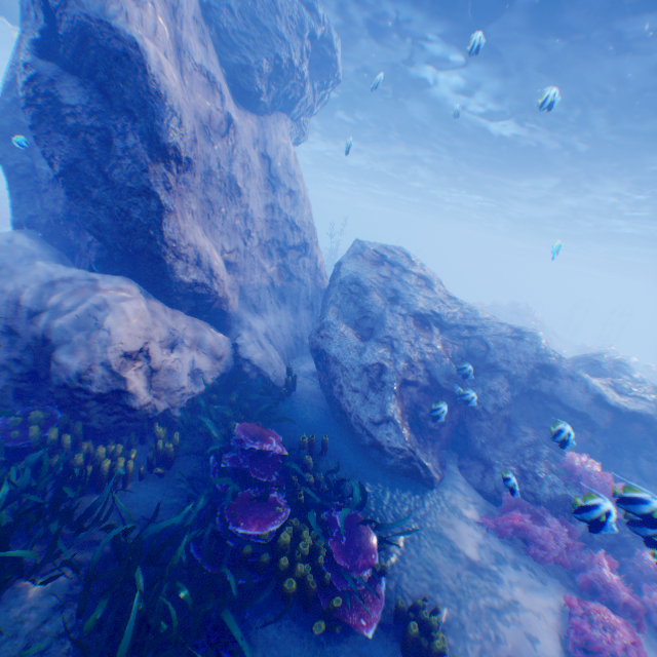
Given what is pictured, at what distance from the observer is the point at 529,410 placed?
9.24 metres

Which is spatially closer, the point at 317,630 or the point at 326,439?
the point at 317,630

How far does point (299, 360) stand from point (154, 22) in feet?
26.6

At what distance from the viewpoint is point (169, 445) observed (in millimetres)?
5707

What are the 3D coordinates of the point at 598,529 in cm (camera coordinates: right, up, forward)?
(340, -252, 413)

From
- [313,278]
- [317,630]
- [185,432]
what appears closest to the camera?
[317,630]

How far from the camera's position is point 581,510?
4.30 metres

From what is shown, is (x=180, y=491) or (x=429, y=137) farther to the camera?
(x=429, y=137)

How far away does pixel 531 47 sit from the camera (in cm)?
1062

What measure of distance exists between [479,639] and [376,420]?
3.70 m

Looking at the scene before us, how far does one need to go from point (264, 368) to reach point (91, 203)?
464 cm

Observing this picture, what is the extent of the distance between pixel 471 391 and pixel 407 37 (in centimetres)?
1270

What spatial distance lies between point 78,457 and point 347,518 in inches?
163

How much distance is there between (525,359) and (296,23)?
461 inches

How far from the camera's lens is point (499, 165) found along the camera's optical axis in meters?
21.6

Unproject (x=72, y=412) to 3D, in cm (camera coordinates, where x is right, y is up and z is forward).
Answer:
(-412, -135, 529)

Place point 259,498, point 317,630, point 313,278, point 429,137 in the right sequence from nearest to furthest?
point 317,630, point 259,498, point 313,278, point 429,137

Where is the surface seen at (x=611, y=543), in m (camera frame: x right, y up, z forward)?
(6.10, -4.64, 7.09)

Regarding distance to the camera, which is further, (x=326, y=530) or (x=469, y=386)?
(x=469, y=386)

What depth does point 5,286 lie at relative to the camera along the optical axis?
5355 mm

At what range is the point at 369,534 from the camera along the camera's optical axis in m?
4.88

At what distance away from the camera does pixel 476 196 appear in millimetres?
31031

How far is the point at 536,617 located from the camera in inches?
202
